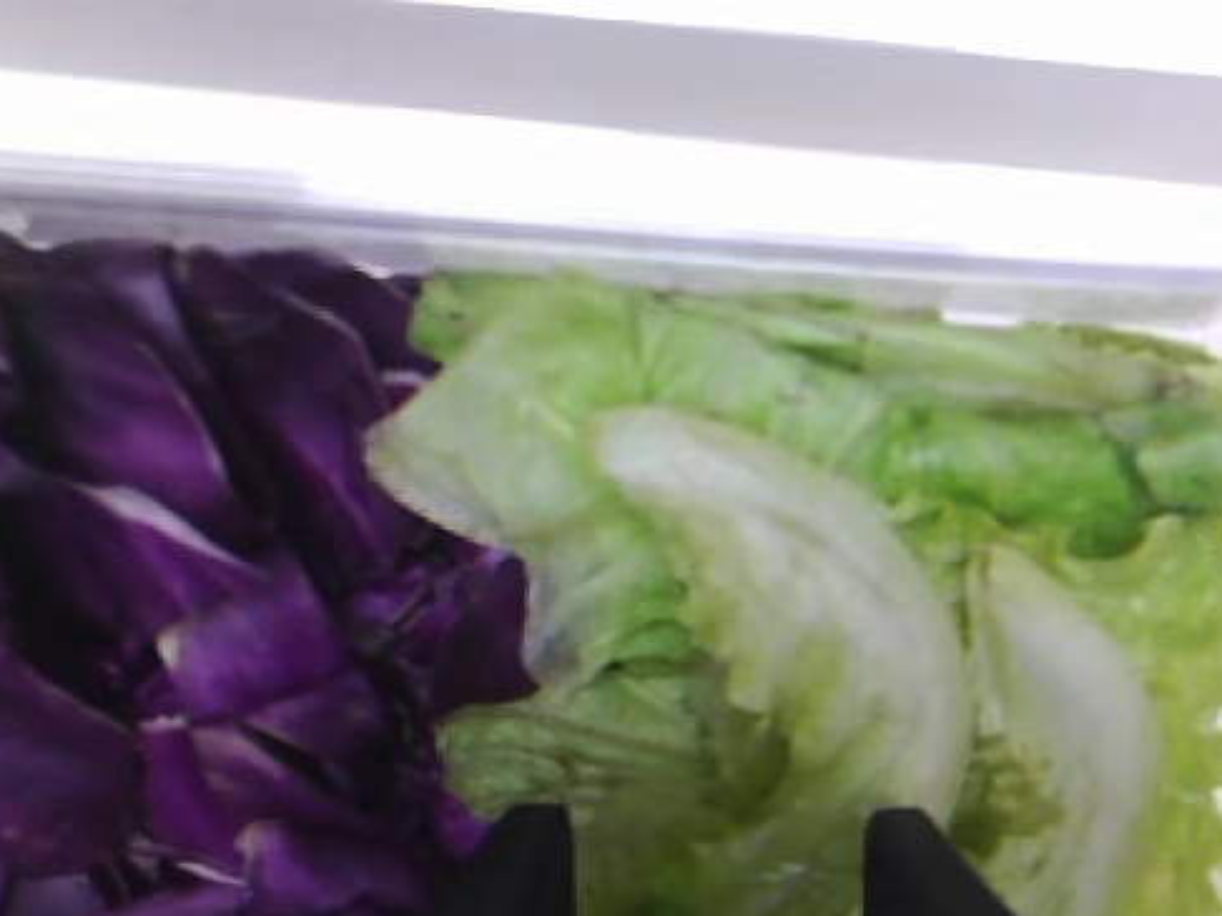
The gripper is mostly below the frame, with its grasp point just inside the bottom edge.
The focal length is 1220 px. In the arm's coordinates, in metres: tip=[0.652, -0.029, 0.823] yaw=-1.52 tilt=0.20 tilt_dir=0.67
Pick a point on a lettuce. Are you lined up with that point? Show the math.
Lettuce: pixel (839, 678)
Spot straight below the gripper: (729, 860)
Gap right in the picture ≈ 0.011 m
Gap up in the picture ≈ 0.020 m
Picture right, in the arm's axes = (cos(yaw), sin(yaw)) = (cos(-1.52), sin(-1.52)) = (0.051, -0.999)
Picture up, in the arm's axes = (-sin(yaw), cos(yaw)) = (0.999, 0.051)
Move = gap right × picture right + gap up × picture up = 0.011 × (0.051, -0.999) + 0.020 × (0.999, 0.051) = (0.021, -0.010) m
New position = tip + move = (0.652, -0.029) + (0.021, -0.010) = (0.673, -0.039) m
Length of the move = √(0.021² + (-0.010)²) = 0.023 m
Lined up (within 0.02 m)? 0.023 ≥ 0.02, so no
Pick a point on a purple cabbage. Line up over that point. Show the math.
Purple cabbage: pixel (154, 678)
Spot straight below the gripper: (729, 860)
Gap right in the picture ≈ -0.068 m
Gap up in the picture ≈ 0.013 m
Picture right, in the arm's axes = (cos(yaw), sin(yaw)) = (cos(-1.52), sin(-1.52)) = (0.051, -0.999)
Picture up, in the arm's axes = (-sin(yaw), cos(yaw)) = (0.999, 0.051)
Move = gap right × picture right + gap up × picture up = -0.068 × (0.051, -0.999) + 0.013 × (0.999, 0.051) = (0.010, 0.069) m
New position = tip + move = (0.652, -0.029) + (0.010, 0.069) = (0.662, 0.040) m
Length of the move = √(0.010² + 0.069²) = 0.070 m
Lined up to begin with (within 0.02 m)? 0.070 ≥ 0.02, so no
